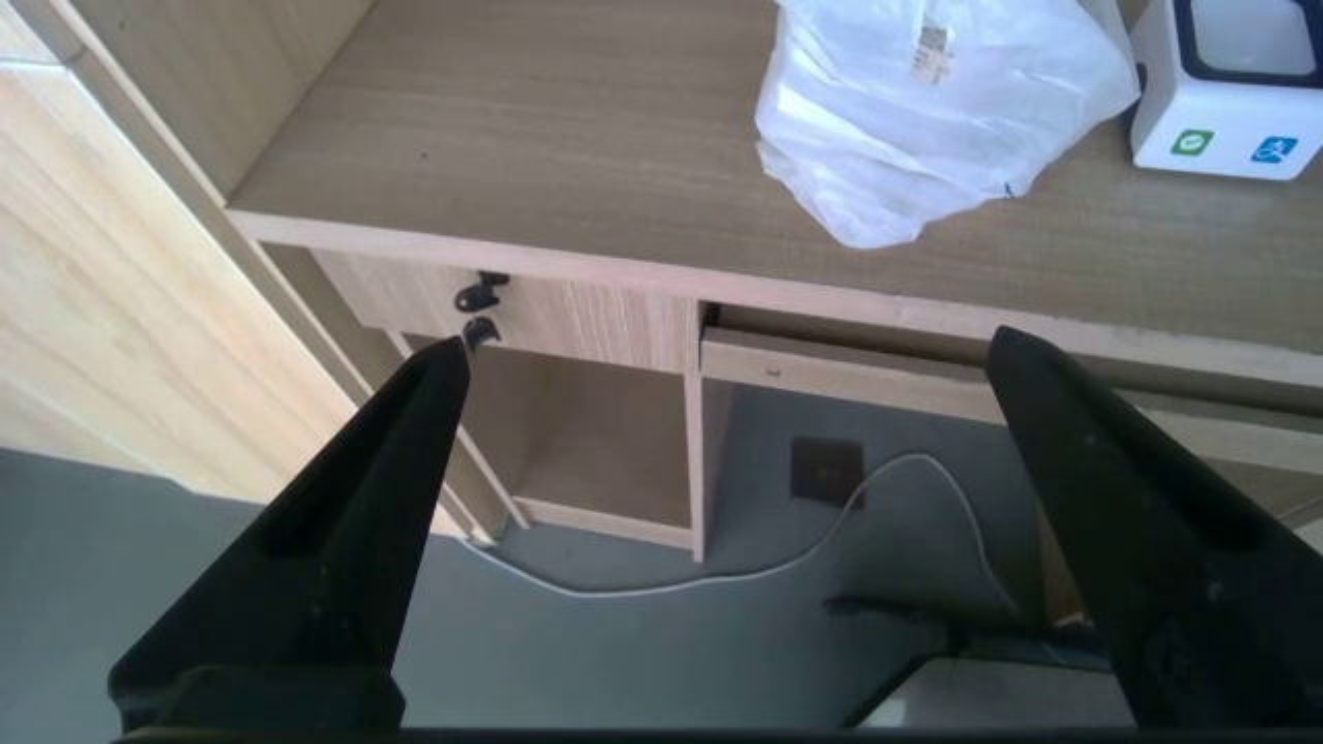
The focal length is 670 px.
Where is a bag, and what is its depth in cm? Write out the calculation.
Location: (931, 100)
Edge pixels: (757, 124), (1094, 124)
Apparent span = 1094 - 757 = 337 px
Real span ~ 17.8 cm
Distance = focal length * real span / apparent span = 670 * 17.8 / 337 = 35.4 cm
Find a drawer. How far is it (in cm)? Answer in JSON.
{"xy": [563, 319], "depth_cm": 50.0}
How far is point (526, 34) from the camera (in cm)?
52.3
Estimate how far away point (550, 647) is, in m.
0.967
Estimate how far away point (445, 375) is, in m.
0.118
